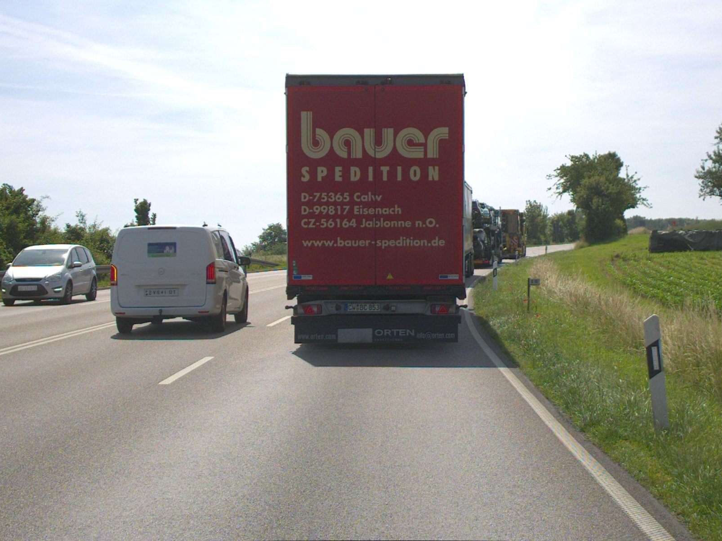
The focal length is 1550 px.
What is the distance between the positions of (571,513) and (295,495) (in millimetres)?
1724

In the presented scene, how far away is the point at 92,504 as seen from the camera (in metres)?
9.22

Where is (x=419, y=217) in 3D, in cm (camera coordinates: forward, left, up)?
(2155, -82, 74)

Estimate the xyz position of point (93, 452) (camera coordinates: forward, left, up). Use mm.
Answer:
(11323, 1956, -1322)

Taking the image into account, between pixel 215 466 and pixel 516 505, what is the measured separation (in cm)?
251

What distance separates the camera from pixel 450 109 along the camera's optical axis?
2152 cm

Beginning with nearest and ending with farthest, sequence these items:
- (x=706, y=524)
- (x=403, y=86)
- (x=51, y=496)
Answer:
(x=706, y=524)
(x=51, y=496)
(x=403, y=86)

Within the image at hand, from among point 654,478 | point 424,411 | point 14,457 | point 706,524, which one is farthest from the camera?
point 424,411

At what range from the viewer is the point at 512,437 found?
1226 centimetres

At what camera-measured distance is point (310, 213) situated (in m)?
21.6

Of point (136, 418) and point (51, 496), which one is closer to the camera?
point (51, 496)

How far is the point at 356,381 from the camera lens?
17.3m

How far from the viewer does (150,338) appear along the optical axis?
25.2m

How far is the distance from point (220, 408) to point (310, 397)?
47.9 inches

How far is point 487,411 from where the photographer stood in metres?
14.1

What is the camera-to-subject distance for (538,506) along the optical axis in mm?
9107

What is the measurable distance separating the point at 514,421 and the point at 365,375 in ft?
15.7

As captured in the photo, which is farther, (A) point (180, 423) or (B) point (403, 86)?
(B) point (403, 86)

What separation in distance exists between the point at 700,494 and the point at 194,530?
304cm

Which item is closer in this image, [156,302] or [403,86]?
[403,86]

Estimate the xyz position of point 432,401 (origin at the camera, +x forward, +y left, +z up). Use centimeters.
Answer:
(1506, -70, -126)

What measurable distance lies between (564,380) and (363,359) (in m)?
4.24

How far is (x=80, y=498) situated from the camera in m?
9.36
